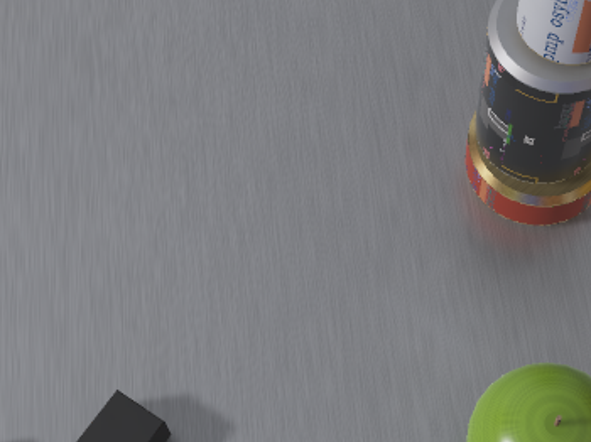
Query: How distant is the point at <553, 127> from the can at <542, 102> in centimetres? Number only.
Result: 2.6
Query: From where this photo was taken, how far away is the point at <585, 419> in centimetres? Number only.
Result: 62.8
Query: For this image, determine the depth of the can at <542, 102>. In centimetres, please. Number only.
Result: 64.1
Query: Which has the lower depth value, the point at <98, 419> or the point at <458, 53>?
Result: point at <98, 419>
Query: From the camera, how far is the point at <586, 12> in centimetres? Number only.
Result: 58.5
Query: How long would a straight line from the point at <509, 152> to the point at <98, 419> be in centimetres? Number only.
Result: 26.1
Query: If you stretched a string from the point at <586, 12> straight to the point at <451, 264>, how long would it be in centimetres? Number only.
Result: 20.8
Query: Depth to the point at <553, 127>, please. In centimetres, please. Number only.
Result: 66.2
